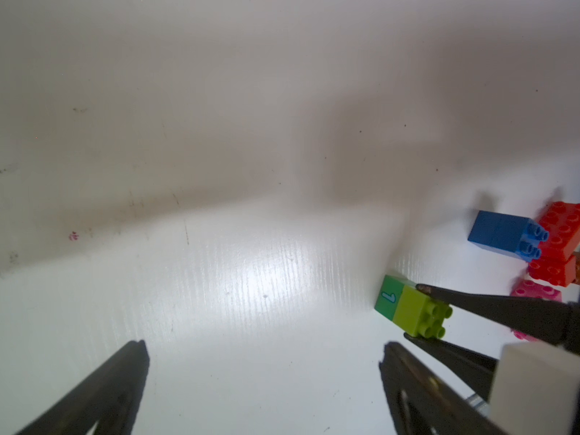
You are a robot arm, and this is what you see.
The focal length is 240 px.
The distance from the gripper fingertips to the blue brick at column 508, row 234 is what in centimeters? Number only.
25.9

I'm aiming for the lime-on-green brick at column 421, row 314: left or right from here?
right

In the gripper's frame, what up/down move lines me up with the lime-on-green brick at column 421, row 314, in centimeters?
down by 6.0

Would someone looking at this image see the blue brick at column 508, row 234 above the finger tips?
yes

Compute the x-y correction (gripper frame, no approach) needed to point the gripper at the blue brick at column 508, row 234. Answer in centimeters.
right by 22.4, down by 2.6

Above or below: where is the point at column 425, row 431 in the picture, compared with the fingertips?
below

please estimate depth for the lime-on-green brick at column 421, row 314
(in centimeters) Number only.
18.7

